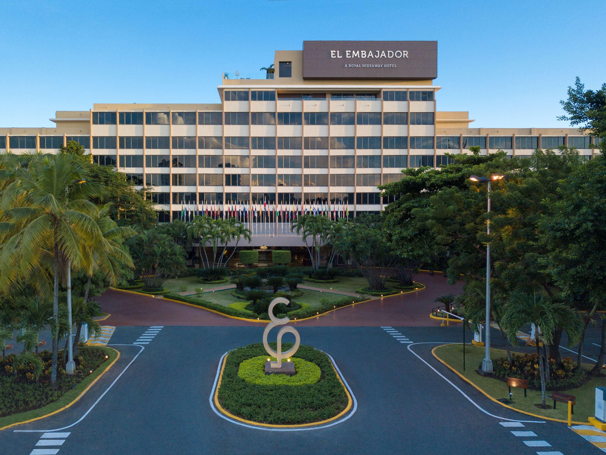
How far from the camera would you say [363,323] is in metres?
30.6

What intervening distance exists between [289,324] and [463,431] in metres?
17.2

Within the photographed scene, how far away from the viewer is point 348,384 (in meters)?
18.4

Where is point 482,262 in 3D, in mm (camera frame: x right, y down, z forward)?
(9785, 1894, 22562)

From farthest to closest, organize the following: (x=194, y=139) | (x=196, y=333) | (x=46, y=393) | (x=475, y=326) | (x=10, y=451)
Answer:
1. (x=194, y=139)
2. (x=196, y=333)
3. (x=475, y=326)
4. (x=46, y=393)
5. (x=10, y=451)

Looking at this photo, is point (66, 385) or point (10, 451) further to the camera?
point (66, 385)

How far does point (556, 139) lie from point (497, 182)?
6366 centimetres

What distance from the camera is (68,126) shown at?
233 ft

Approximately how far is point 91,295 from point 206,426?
1433 cm

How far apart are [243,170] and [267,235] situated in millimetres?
12804

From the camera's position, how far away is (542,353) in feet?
70.3

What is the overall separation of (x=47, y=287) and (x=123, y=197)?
1283 inches

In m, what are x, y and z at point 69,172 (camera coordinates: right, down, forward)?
(-10.00, -2.35, 17.78)

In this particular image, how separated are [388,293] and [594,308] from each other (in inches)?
991

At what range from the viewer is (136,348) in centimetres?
2391

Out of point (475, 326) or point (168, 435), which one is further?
point (475, 326)

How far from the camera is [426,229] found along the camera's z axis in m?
24.8

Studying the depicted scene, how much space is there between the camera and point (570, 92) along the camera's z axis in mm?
14436

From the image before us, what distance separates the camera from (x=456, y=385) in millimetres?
18312

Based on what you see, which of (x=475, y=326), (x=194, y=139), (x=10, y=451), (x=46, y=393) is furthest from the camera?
(x=194, y=139)

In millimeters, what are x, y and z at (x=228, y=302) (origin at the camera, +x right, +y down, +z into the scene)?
(-6839, 6818, 37970)

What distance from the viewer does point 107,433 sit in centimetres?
1377

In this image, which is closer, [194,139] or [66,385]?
[66,385]
